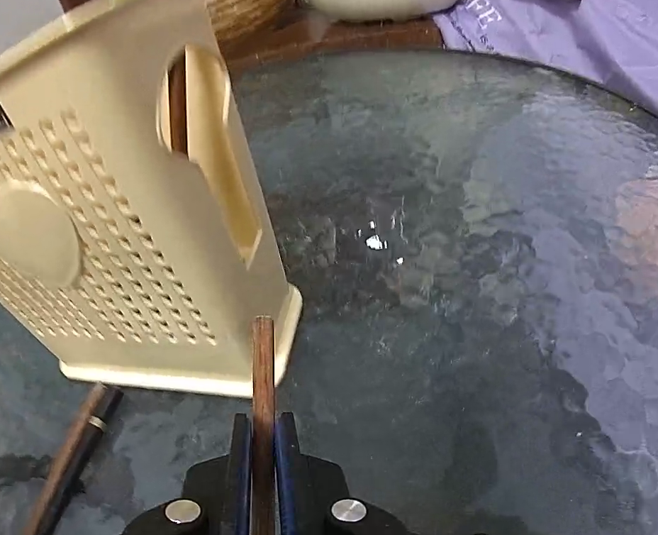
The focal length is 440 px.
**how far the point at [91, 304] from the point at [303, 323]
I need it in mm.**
approx. 97 millimetres

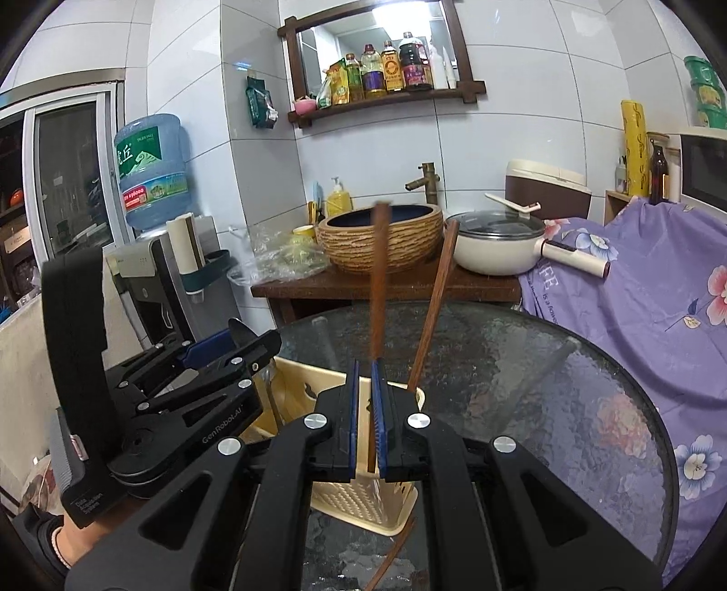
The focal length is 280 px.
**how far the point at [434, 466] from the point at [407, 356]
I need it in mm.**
approx. 400 millimetres

